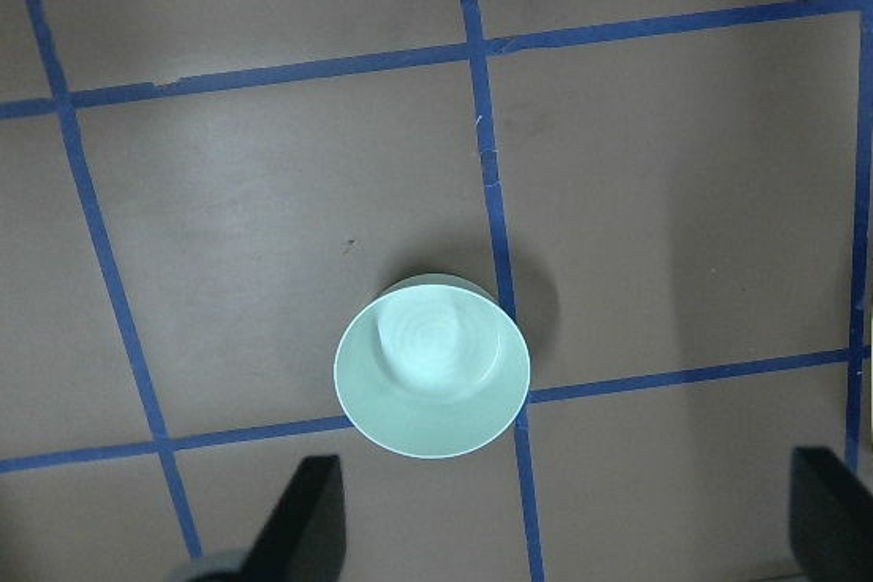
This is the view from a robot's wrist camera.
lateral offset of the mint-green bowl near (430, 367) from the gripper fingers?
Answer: Left by 6.5cm.
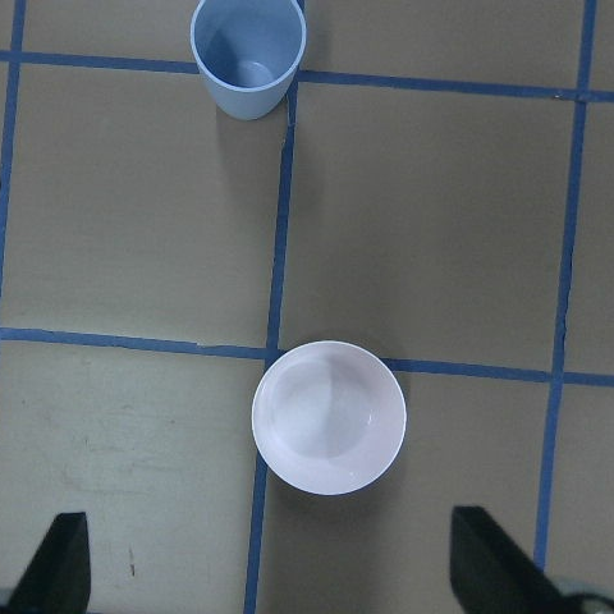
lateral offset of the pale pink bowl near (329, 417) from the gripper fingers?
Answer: Right by 7.9cm.
